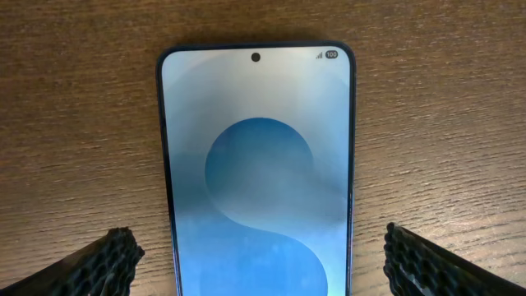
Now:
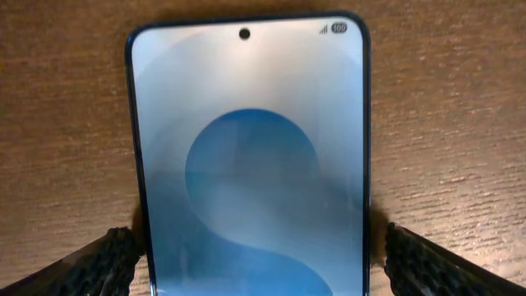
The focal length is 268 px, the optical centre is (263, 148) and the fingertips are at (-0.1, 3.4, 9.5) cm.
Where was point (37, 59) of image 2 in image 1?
[53, 76]
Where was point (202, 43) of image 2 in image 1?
[221, 63]
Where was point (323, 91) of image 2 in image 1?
[318, 105]
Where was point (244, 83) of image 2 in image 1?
[255, 97]
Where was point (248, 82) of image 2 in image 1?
[258, 96]
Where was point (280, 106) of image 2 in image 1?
[284, 116]
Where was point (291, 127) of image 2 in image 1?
[292, 132]
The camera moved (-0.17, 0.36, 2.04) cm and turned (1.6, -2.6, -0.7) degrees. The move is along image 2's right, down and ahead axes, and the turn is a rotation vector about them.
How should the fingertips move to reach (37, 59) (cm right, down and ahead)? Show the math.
Match in image 1: (53, 76)
Lens distortion: small
Corrected for the turn = (53, 76) rotated by (-1.6, 2.6, 0.7) degrees = (74, 84)
Shift in x = 74 - 37 = 37 px
Pixels from centre = 74 - 263 = -189 px
Depth = (focal length * move right - pixels from centre * move ahead) / shift = (268 * (-0.17) - (-189) * 2.04) / 37 = (-45.56 - (-385.56)) / 37 = 340 / 37 = 9.2 cm
Right of the camera: about -7.9 cm
Down from the camera: about -3.1 cm
From the fingertips = (right, down, depth) - fingertips = (-7.9, -3.1, 9.2) - (-0.1, 3.4, 9.5) = (-7.8, -6.5, -0.3) cm
Between the fingers? no
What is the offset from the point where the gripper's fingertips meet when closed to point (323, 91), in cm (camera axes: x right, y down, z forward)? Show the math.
Match in image 1: (318, 105)
Lens distortion: small
Corrected for the turn = (318, 105) rotated by (-1.6, 2.6, 0.7) degrees = (331, 113)
Shift in y = 113 - 91 = 22 px
Pixels from centre = 113 - 148 = -35 px
Depth = (focal length * move down - pixels from centre * move ahead) / shift = (268 * 0.36 - (-35) * 2.04) / 22 = (96.48 - (-71.4)) / 22 = 167.88 / 22 = 7.6 cm
Right of the camera = (x - centre x) * depth / focal length = (323 - 263) * 7.6 / 268 = 1.7 cm
Down from the camera = (y - centre y) * depth / focal length = (91 - 148) * 7.6 / 268 = -1.6 cm
From the fingertips = (right, down, depth) - fingertips = (1.7, -1.6, 7.6) - (-0.1, 3.4, 9.5) = (1.8, -5.0, -1.9) cm
Between the fingers? no
